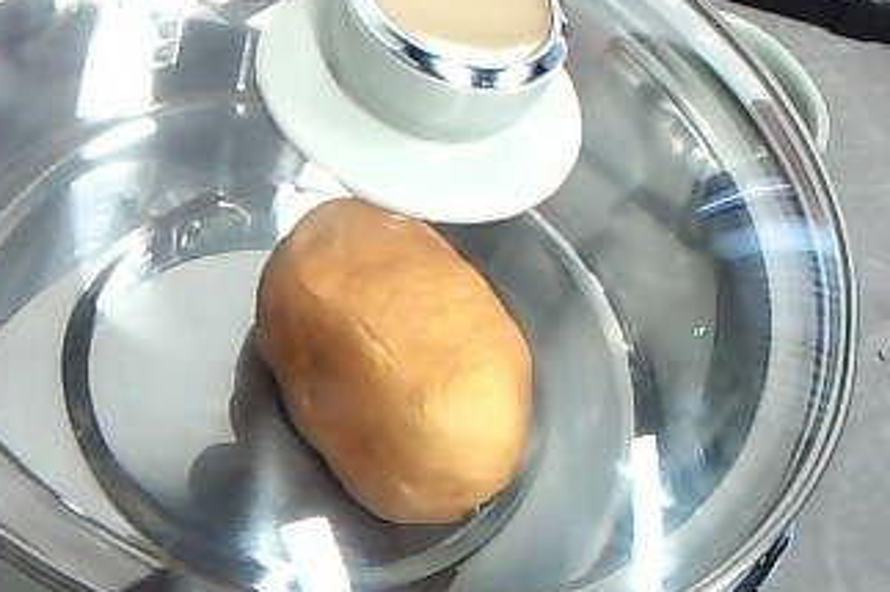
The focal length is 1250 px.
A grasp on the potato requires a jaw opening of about 8.6 cm.
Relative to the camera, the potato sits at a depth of 31.2 cm.
